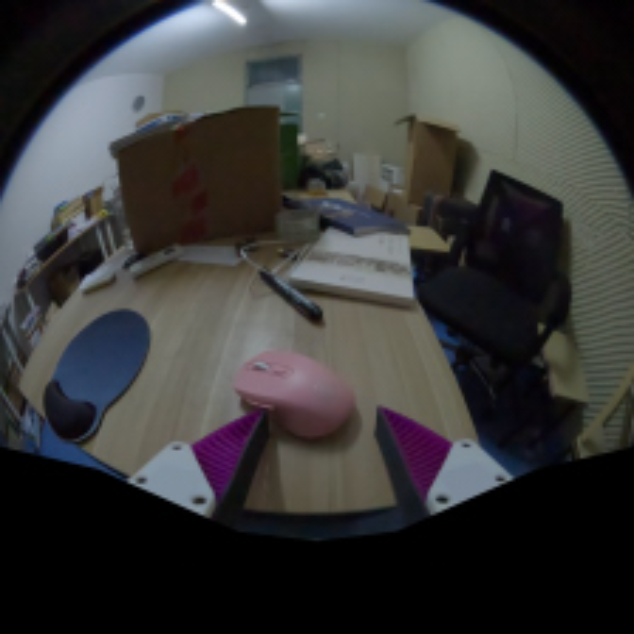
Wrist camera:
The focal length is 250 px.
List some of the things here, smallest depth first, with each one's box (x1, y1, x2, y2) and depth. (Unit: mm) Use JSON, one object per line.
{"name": "pink computer mouse", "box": [235, 351, 354, 439], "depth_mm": 181}
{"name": "black pen", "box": [258, 269, 323, 323], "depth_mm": 354}
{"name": "white book", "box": [289, 226, 416, 306], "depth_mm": 377}
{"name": "brown cardboard box", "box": [119, 108, 280, 255], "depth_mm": 445}
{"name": "white power strip", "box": [130, 243, 184, 277], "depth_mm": 462}
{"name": "dark blue book", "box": [286, 198, 410, 238], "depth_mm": 539}
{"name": "black office chair", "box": [419, 173, 572, 399], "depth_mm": 862}
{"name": "green box", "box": [280, 122, 300, 190], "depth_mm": 932}
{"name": "brown cardboard box", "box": [396, 116, 459, 207], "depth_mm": 1433}
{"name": "brown cardboard box", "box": [385, 192, 422, 226], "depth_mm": 2160}

